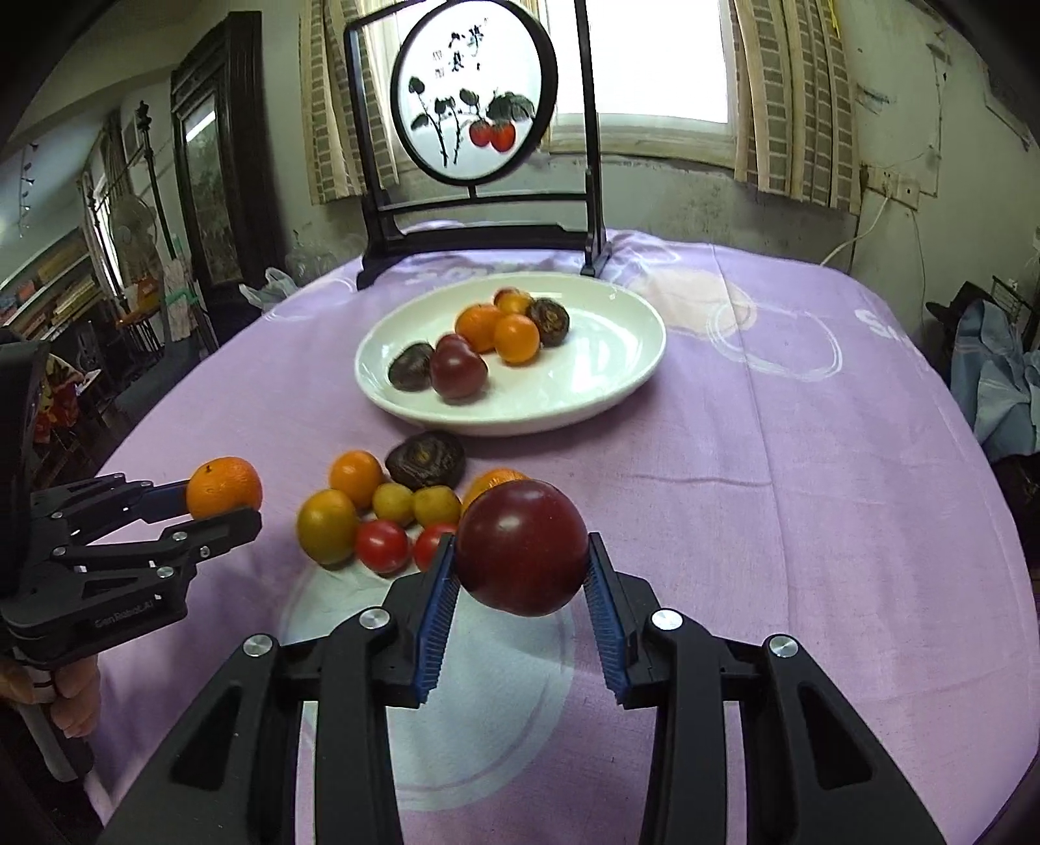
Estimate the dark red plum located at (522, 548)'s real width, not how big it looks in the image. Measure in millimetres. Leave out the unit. 36
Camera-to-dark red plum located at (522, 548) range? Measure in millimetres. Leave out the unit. 95
